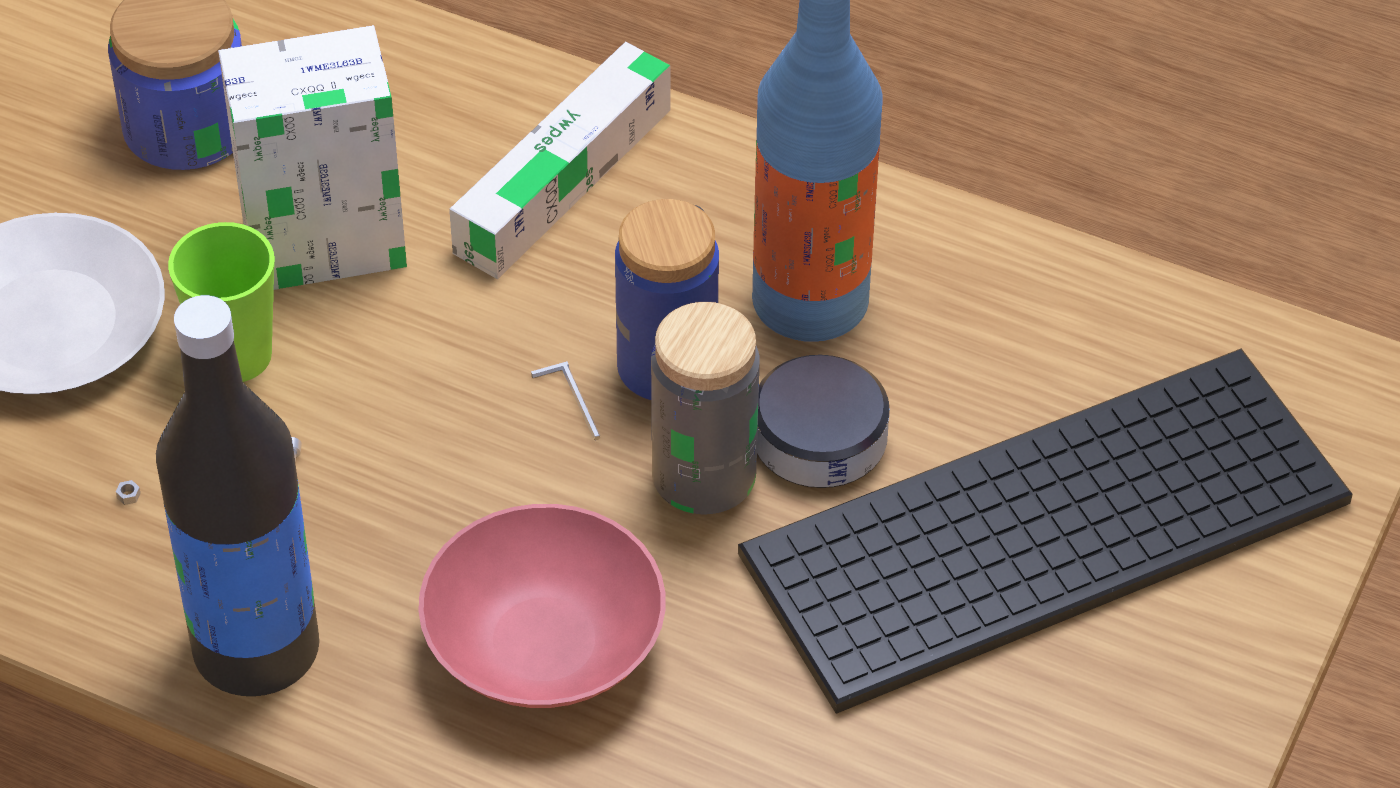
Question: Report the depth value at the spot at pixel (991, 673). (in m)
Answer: Its depth is about 2.05m.

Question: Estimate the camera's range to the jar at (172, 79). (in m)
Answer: About 2.24m.

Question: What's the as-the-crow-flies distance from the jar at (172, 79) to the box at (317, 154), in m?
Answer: Approximately 0.15m.

